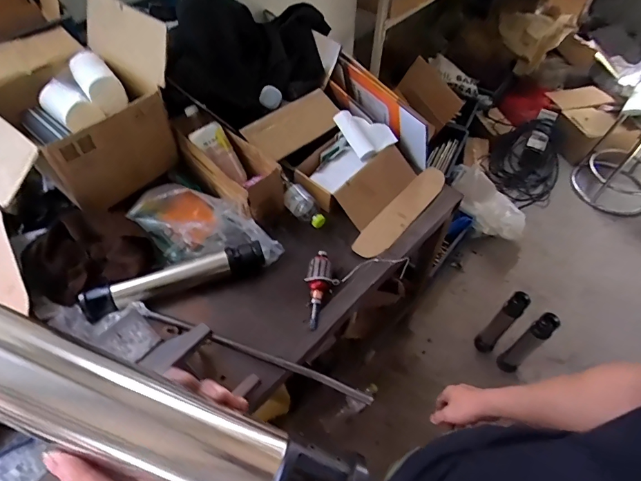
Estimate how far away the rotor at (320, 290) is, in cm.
86.4
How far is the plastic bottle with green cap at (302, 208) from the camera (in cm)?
98.3
